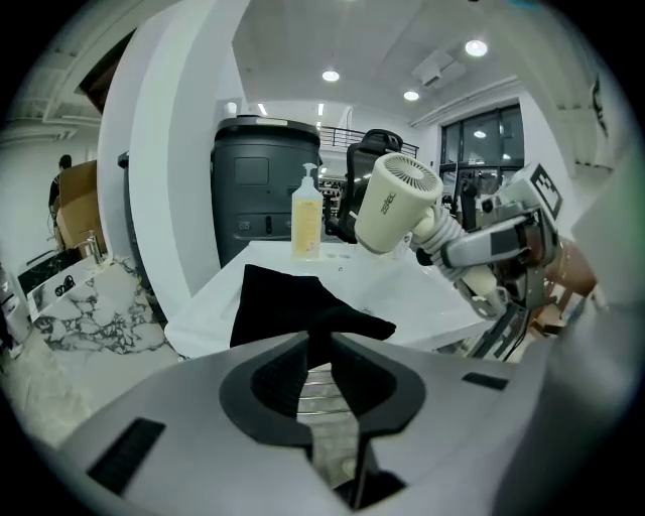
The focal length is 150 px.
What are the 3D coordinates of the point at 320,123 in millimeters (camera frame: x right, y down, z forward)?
(-38, -5380, 4916)

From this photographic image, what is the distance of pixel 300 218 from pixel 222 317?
0.34m

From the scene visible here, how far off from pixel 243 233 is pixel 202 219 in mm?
206

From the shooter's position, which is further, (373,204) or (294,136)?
(294,136)

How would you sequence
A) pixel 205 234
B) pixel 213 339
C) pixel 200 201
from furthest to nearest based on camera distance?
pixel 205 234 → pixel 200 201 → pixel 213 339

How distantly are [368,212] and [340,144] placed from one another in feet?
22.45

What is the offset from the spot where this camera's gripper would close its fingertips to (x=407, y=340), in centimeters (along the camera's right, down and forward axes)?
(13.2, 8.1, 10.2)

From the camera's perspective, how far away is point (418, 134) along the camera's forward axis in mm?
4838

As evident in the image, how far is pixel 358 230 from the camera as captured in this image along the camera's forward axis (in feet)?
0.65

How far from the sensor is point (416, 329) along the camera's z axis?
24.0 cm

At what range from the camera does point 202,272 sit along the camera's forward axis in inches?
20.25

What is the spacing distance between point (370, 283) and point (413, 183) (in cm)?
41.9

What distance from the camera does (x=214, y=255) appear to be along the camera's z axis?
1.969 ft

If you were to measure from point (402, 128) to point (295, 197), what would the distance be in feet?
25.43

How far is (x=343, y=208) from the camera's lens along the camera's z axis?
3.465 feet

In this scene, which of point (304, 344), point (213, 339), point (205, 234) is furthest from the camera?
point (205, 234)

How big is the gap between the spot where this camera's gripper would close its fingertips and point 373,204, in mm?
127

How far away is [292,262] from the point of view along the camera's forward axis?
0.51m

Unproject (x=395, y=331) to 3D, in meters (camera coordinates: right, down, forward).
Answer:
(0.131, 0.131, 0.241)

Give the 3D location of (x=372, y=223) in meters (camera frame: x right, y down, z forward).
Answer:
(0.058, -0.040, 0.168)

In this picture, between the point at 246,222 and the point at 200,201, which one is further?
the point at 246,222

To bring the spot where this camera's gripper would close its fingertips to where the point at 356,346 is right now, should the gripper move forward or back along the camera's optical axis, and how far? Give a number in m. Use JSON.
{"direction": "back", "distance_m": 0.030}

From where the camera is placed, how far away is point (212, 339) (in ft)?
0.60

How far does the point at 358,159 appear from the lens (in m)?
0.84

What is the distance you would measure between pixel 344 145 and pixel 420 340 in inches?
272.55

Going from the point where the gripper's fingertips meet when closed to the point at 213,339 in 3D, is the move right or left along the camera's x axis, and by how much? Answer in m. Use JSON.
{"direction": "left", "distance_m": 0.171}

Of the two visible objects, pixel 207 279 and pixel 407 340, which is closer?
pixel 407 340
